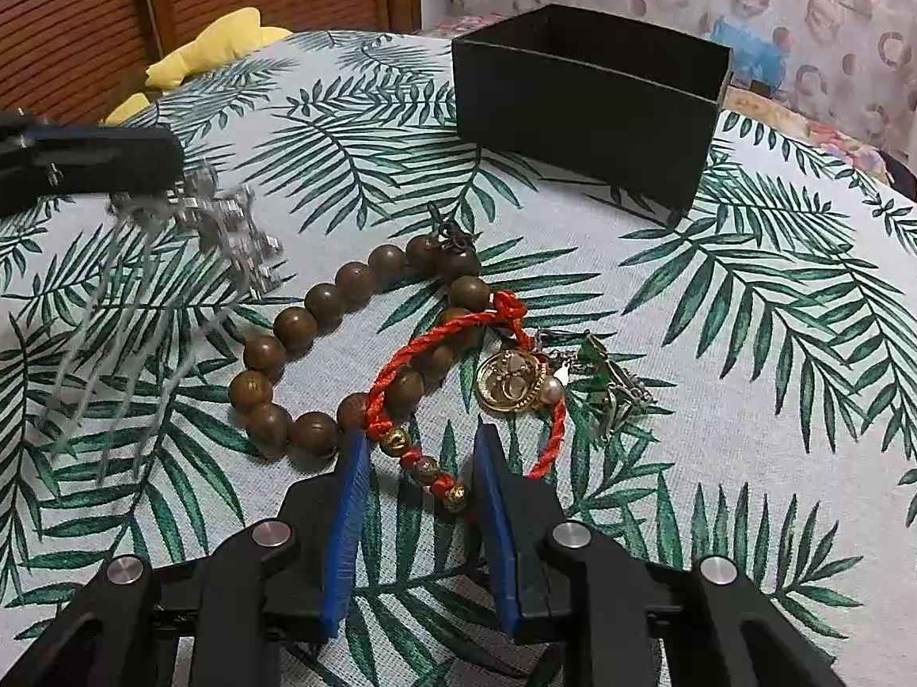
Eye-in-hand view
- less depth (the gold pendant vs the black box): The gold pendant.
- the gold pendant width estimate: 0.020m.
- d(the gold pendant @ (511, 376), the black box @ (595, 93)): 0.131m.
